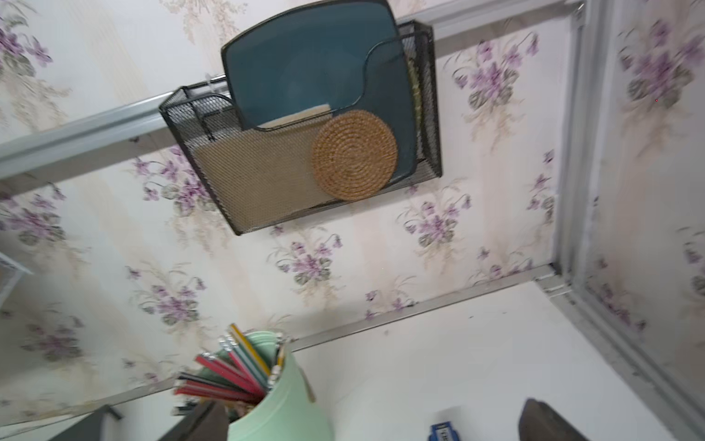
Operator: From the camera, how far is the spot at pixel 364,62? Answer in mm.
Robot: 313 mm
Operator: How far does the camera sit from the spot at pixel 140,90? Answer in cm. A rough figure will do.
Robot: 40 cm
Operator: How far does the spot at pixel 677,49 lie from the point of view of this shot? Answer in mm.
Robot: 310 mm
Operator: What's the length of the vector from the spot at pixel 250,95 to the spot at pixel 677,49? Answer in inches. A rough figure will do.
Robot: 17 in
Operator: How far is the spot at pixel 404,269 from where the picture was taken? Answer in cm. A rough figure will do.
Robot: 54 cm
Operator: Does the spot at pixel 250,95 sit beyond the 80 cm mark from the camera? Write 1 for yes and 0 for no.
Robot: 0
